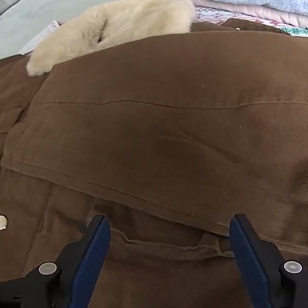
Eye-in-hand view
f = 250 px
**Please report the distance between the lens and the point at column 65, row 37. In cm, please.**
approximately 33.1 centimeters

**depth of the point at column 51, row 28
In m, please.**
approximately 0.457 meters

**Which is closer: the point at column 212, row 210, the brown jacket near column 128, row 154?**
the point at column 212, row 210

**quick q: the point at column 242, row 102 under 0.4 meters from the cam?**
yes

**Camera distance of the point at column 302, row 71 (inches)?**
approximately 7.3 inches

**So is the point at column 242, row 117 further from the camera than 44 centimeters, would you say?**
no

